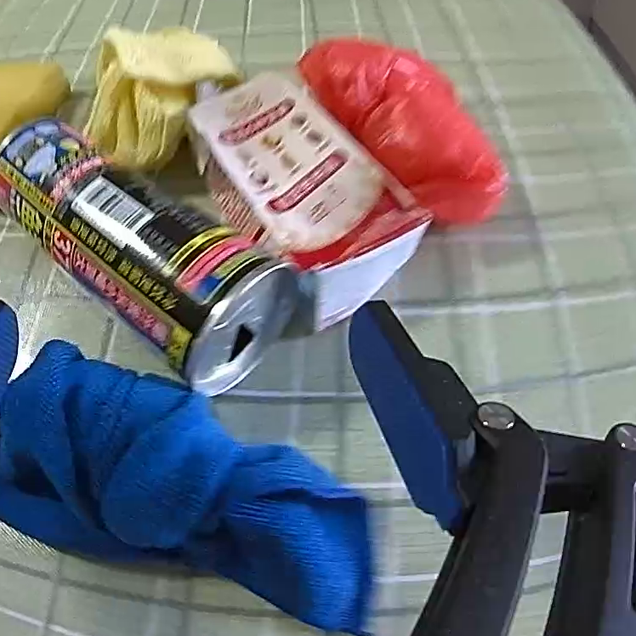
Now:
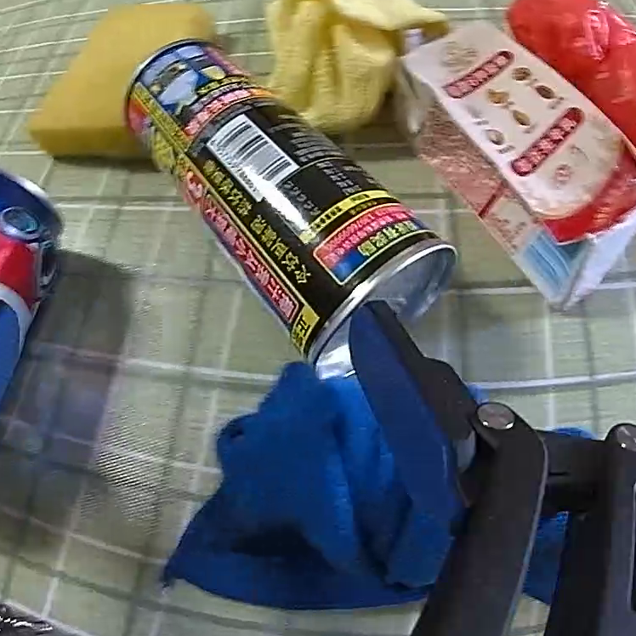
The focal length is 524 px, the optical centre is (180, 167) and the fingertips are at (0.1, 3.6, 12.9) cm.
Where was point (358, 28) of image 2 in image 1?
[150, 84]
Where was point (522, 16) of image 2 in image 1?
[306, 67]
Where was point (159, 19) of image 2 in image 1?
[19, 75]
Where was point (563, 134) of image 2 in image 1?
[324, 175]
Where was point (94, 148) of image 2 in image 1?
out of view
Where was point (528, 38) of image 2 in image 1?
[312, 87]
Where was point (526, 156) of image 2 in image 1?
[287, 195]
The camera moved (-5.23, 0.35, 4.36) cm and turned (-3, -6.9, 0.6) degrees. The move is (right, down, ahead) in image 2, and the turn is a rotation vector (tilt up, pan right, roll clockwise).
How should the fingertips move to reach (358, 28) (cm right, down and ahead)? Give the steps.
In image 1: (150, 84)
Lens distortion: too large to triangulate
Depth by eye ≈ 18.5 cm
Right of the camera ≈ 6.7 cm
Down from the camera ≈ -5.3 cm
Offset = (right, down, depth) - fingertips = (6.7, -5.3, 18.5) - (0.1, 3.6, 12.9) = (6.6, -8.9, 5.6) cm
If I closed now, would that point be between the fingertips? no
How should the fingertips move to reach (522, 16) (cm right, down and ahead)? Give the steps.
In image 1: (306, 67)
Lens distortion: too large to triangulate
Depth by eye ≈ 16.5 cm
Right of the camera ≈ 13.3 cm
Down from the camera ≈ -5.9 cm
Offset = (right, down, depth) - fingertips = (13.3, -5.9, 16.5) - (0.1, 3.6, 12.9) = (13.2, -9.5, 3.6) cm
If I closed now, would that point be between the fingertips? no
